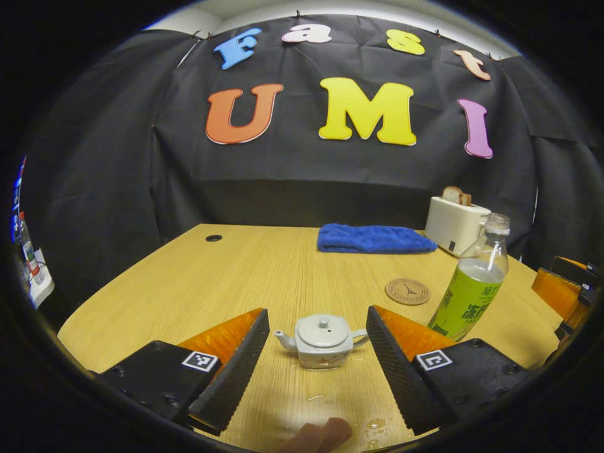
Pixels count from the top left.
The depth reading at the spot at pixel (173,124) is 0.62 meters.
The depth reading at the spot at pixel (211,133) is 0.63 meters.
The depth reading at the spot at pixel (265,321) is 0.13 meters.
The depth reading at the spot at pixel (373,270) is 0.41 meters.
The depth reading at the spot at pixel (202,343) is 0.08 meters.
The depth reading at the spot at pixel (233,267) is 0.42 meters.
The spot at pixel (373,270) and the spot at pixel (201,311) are 0.35 meters apart.
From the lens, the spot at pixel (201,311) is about 0.26 meters away.
